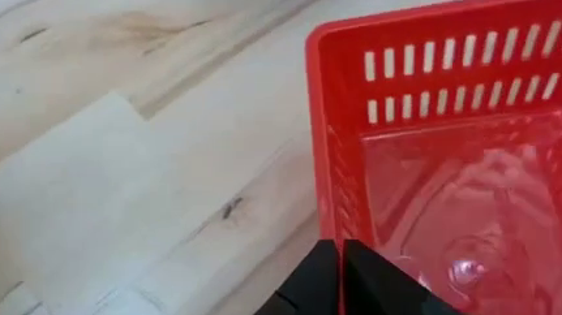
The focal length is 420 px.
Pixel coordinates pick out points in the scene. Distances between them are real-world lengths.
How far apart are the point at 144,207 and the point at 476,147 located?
12.6cm

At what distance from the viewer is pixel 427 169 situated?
0.501 ft

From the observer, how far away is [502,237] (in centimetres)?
13.9

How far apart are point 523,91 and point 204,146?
122mm

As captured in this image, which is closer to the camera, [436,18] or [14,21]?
[436,18]

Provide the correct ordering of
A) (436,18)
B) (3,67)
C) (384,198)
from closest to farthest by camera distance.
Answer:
(436,18) < (384,198) < (3,67)

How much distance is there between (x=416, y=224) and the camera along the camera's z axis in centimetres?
14.5

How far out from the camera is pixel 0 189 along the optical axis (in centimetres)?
15.9

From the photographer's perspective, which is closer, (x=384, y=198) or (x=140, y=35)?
(x=384, y=198)

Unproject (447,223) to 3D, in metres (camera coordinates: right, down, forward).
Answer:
(0.058, 0.023, 0.143)

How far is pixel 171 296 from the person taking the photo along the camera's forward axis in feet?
0.48

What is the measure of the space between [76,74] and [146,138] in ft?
0.14

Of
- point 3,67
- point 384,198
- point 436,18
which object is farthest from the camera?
point 3,67

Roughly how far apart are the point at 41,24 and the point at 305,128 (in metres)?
0.13

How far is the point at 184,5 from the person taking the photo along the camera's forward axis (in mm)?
208

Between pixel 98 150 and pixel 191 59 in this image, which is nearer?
pixel 98 150

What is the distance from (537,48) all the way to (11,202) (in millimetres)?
188

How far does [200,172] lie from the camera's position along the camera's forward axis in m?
0.17

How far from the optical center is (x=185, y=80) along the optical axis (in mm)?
189

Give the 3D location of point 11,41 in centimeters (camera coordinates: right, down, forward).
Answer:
(-11.6, -5.0, 18.9)

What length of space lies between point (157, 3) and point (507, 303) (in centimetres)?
19.4

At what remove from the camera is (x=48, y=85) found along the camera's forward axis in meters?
0.18

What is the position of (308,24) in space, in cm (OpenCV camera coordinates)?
(1.4, -6.5, 21.1)
